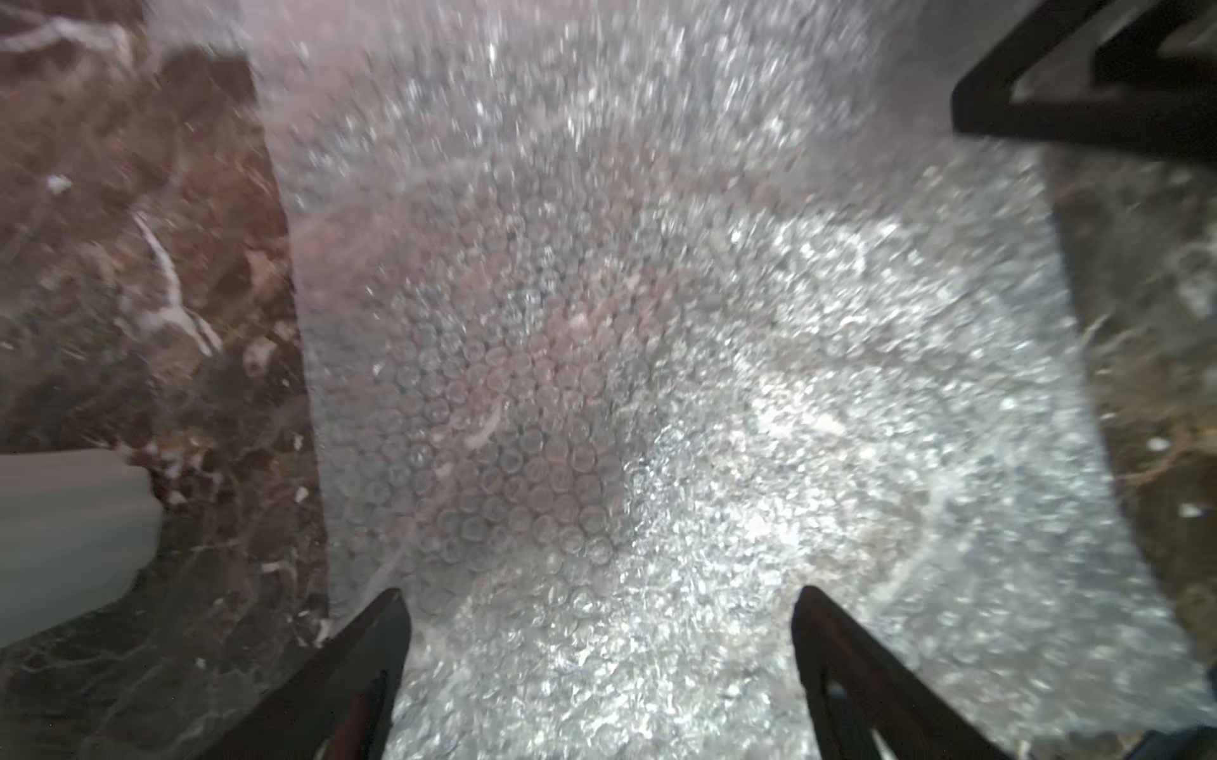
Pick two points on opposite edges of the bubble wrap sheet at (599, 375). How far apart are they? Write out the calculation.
Actual span ≈ 32.6 cm
Opposite edges: (310, 391), (1078, 350)
Span in pixels = √((1078 − 310)² + (391 − 350)²) = 769 px
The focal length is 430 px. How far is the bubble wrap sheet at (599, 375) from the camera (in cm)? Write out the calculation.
Depth = focal length × actual span ÷ span in pixels = 430 × 32.6 ÷ 769 = 18.2 cm
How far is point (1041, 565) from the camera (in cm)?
17.1
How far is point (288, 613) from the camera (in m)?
0.172
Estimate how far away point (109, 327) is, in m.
0.185
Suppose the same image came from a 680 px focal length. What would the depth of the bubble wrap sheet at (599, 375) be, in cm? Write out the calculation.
Depth = focal length × actual span ÷ span in pixels = 680 × 32.6 ÷ 769 = 28.8 cm
